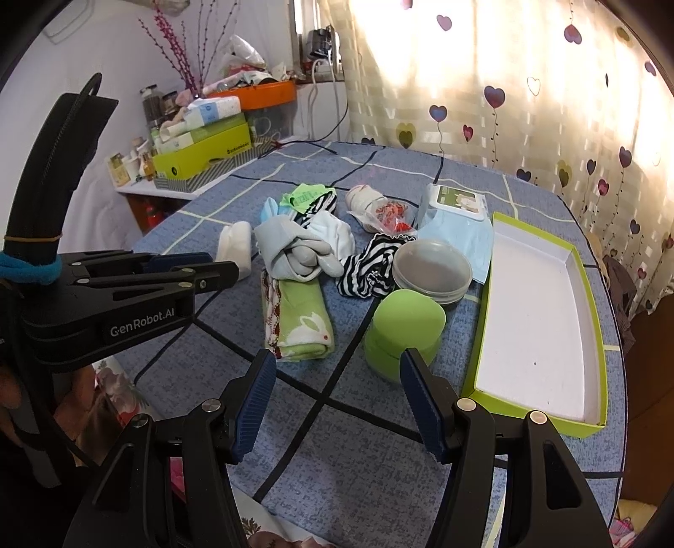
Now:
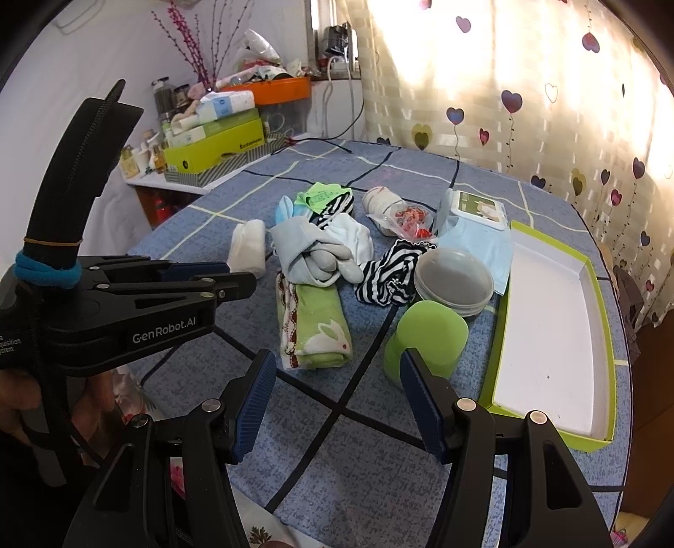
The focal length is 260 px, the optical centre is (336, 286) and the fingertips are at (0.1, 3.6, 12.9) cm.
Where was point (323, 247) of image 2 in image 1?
[303, 243]
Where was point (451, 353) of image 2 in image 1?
[430, 340]
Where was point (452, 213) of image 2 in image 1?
[430, 206]
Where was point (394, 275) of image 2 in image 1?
[374, 268]
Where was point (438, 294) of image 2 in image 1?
[416, 283]
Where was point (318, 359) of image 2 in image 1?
[300, 350]
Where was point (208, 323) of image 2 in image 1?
[187, 313]
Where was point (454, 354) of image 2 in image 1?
[432, 341]
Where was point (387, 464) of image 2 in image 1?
[372, 452]
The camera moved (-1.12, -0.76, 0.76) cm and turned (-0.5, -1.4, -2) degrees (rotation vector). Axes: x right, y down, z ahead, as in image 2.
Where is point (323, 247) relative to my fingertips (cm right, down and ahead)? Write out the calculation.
Same point in image 1: (303, 243)
Lens distortion: small
Without the rotation = (303, 243) rotated by (0.5, 1.4, 2) degrees = (311, 240)
Disparity in x = 311 - 323 = -12 px
Pixels from centre = 311 - 336 = -25 px
Depth = (focal length * move right - pixels from centre * move ahead) / disparity = (260 * (-1.12) - (-25) * 0.76) / (-12) = (-291.2 - (-19)) / (-12) = -272.2 / (-12) = 22.7 cm
Right of the camera = (x - centre x) * depth / focal length = (323 - 336) * 22.7 / 260 = -1.1 cm
Down from the camera = (y - centre y) * depth / focal length = (247 - 286) * 22.7 / 260 = -3.4 cm
Offset = (right, down, depth) - fingertips = (-1.1, -3.4, 22.7) - (0.1, 3.6, 12.9) = (-1.2, -7.0, 9.8) cm
Would the fingertips close on that exact spot? no
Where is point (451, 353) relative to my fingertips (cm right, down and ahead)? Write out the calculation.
Same point in image 1: (430, 340)
Lens distortion: too large to triangulate
Depth ~ 15.0 cm
Right of the camera ~ 7.4 cm
Down from the camera ~ 4.3 cm
Offset = (right, down, depth) - fingertips = (7.4, 4.3, 15.0) - (0.1, 3.6, 12.9) = (7.3, 0.7, 2.1) cm
Would the fingertips close on that exact spot? no
